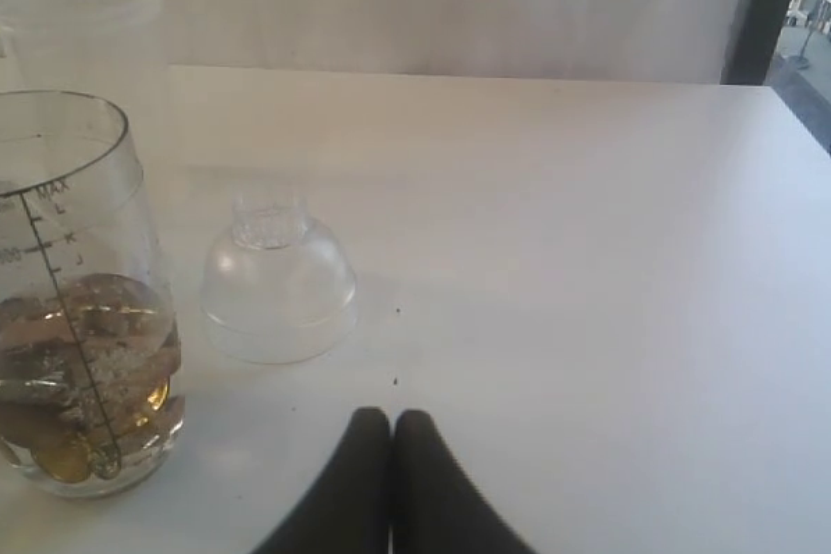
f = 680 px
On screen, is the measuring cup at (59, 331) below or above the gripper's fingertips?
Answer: Above.
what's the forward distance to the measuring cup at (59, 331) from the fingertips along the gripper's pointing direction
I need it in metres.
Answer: 0.120 metres.
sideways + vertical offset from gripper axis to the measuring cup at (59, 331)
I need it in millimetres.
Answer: Left 112 millimetres, then down 21 millimetres.
